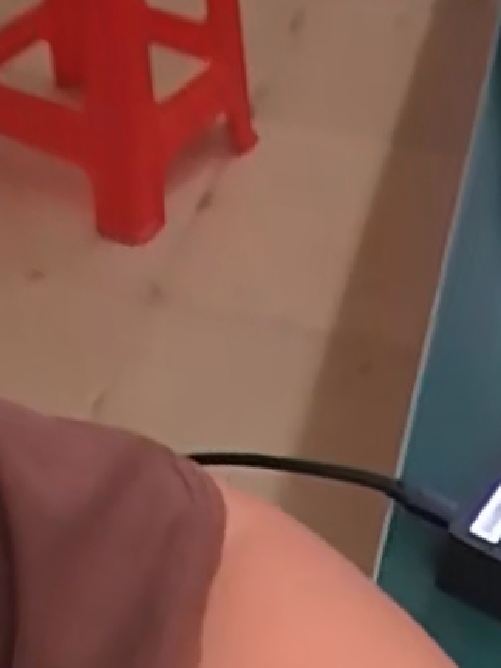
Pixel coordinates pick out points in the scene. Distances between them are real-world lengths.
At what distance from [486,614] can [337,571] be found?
0.091m

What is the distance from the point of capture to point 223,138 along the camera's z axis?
1.973 metres

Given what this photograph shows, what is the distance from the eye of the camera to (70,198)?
1.746m

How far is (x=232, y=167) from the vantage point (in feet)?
6.144

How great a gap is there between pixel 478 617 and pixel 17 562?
0.188 metres

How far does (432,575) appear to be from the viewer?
0.406 m

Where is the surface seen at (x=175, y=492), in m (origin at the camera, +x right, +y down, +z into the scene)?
(-0.021, 0.045, 0.324)

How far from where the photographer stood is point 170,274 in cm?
171.2

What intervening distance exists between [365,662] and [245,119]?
64.63 inches

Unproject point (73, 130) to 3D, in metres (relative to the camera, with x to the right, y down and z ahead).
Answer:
(-0.255, -0.292, 1.736)

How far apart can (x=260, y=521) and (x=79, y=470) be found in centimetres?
6.3

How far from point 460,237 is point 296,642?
39.6cm

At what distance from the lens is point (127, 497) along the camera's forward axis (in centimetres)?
31.0

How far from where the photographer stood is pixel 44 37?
5.632ft

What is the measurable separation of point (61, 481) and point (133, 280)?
142.0cm

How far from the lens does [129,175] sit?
1.742 m

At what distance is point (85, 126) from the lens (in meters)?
1.737

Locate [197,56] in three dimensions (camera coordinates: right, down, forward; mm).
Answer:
(-82, -443, 1915)
